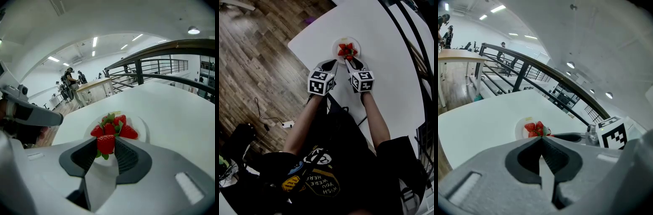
Operator: checking depth order, the small white plate at (x=520, y=128) or the spot at (x=569, y=95) nearer the camera?
Robot: The small white plate at (x=520, y=128).
Operator: I want to know how far the small white plate at (x=520, y=128) is from the spot at (x=520, y=57).
Robot: 0.782 m.
Operator: Need depth of the spot at (x=520, y=57) from the camera.
Robot: 0.580 m.
Operator: How far away from the viewer does the spot at (x=535, y=129) sit?
Robot: 0.205 m.
Operator: Estimate the camera's range to the spot at (x=505, y=80).
Robot: 0.775 m.
Operator: How far away from the viewer does the spot at (x=509, y=76) sit?
Robot: 2.371 m.
Operator: For the log: distance between the spot at (x=505, y=80) and the spot at (x=515, y=98)?
Robot: 0.719 m.
Operator: Work out which of the spot at (x=590, y=58) and the spot at (x=515, y=98) is closer to the camera.
Robot: The spot at (x=515, y=98).
